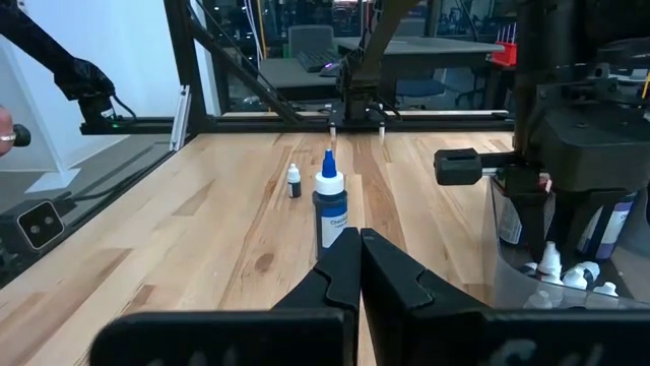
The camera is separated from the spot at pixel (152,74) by 338.1 centimeters.
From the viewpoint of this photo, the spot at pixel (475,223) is 40.8 centimeters away.
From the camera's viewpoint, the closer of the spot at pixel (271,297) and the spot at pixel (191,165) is the spot at pixel (271,297).
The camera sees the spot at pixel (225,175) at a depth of 55.2 centimeters.
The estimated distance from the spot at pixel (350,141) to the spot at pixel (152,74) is 344.3 centimeters.
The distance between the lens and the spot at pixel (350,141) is 68.3 centimeters.
